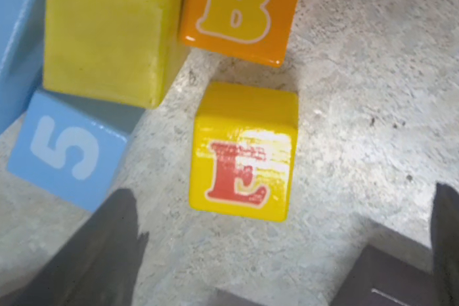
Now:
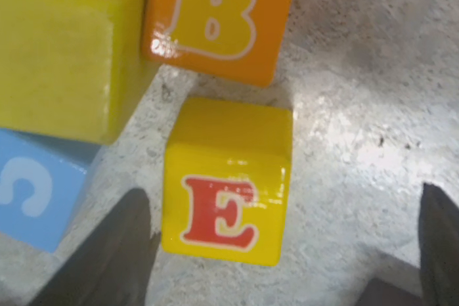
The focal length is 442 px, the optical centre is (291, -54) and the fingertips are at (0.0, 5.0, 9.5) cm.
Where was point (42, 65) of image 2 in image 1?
[104, 42]
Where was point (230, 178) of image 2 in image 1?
[248, 144]
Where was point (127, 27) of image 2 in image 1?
[171, 14]
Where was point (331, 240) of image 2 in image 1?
[330, 210]
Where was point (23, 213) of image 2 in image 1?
[73, 176]
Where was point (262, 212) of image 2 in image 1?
[273, 174]
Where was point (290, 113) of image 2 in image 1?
[296, 95]
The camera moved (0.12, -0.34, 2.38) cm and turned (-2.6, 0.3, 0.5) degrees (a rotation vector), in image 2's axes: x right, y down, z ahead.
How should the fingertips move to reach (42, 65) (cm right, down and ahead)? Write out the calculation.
Match in image 1: (104, 42)
Lens distortion: small
With the camera's turn undone = (104, 42) rotated by (2.6, -0.3, -0.5) degrees = (104, 23)
Parallax in x = 104 − 42 = 62 px
Pixels from centre = 104 − 291 = -187 px
Depth = (focal length × move right − pixels from centre × move ahead) ÷ parallax = (442 × 0.12 − (-187) × 2.38) ÷ 62 = (53.04 − (-445.06)) ÷ 62 = 498.1 ÷ 62 = 8.0 cm
Right of the camera ≈ -4.5 cm
Down from the camera ≈ 2.0 cm
From the fingertips = (right, down, depth) − fingertips = (-4.5, 2.0, 8.0) − (0.0, 5.0, 9.5) = (-4.5, -3.0, -1.5) cm
Would closing now pinch that exact spot? no
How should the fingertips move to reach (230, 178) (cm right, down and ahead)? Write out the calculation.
Match in image 1: (248, 144)
Lens distortion: small
With the camera's turn undone = (248, 144) rotated by (2.6, -0.3, -0.5) degrees = (248, 121)
Parallax in y = 121 − 178 = -57 px
Pixels from centre = 121 − (-54) = 175 px
Depth = (focal length × move down − pixels from centre × move ahead) ÷ parallax = (442 × (-0.34) − 175 × 2.38) ÷ (-57) = (-150.28 − 416.5) ÷ (-57) = -566.78 ÷ (-57) = 9.9 cm
Right of the camera ≈ -1.4 cm
Down from the camera ≈ 4.9 cm
From the fingertips = (right, down, depth) − fingertips = (-1.4, 4.9, 9.9) − (0.0, 5.0, 9.5) = (-1.4, -0.1, 0.4) cm
Would closing now pinch that exact spot? yes
